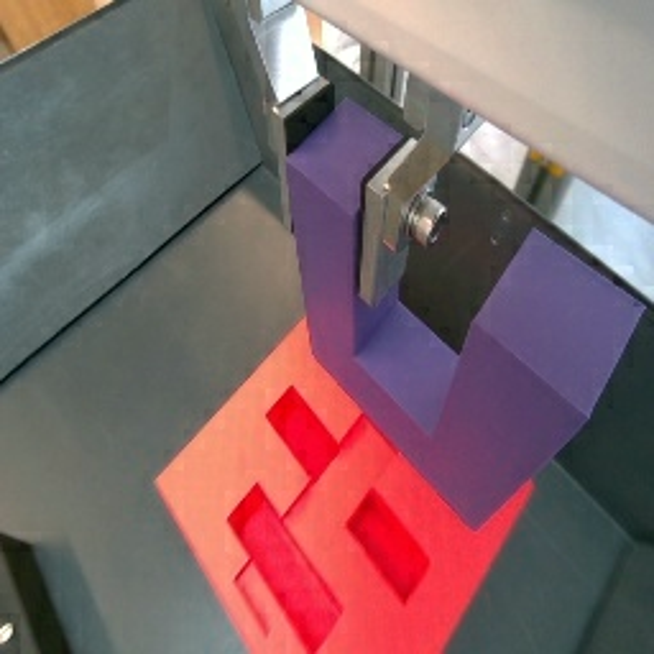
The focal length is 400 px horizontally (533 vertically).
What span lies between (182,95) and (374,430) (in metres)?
0.405

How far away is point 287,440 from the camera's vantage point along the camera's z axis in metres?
0.398

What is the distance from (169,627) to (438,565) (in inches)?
9.19

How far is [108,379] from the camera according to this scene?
0.442m

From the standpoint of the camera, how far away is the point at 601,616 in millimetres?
335

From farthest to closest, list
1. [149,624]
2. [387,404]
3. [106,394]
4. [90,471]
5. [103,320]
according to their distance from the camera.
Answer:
[103,320] → [106,394] → [90,471] → [149,624] → [387,404]

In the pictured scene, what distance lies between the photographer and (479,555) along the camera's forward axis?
12.30 inches

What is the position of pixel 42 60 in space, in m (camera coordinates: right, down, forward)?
(-0.315, -0.227, 0.447)

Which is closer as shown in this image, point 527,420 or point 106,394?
point 527,420

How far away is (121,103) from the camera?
19.10 inches

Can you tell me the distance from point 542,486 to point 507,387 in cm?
33.9

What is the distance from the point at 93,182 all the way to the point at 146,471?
269mm

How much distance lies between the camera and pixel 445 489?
179 mm

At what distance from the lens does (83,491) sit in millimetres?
393

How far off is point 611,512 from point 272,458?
0.319m

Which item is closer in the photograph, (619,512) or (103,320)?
(619,512)

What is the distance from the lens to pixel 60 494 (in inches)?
15.48

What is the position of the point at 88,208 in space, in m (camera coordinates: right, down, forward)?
(-0.277, -0.106, 0.472)

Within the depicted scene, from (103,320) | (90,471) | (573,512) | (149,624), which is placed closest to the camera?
(149,624)

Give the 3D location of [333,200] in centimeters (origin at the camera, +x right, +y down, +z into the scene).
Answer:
(0.4, -3.0, 12.5)

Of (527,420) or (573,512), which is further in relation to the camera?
(573,512)

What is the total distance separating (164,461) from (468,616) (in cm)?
30.6

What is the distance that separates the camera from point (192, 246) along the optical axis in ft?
1.694
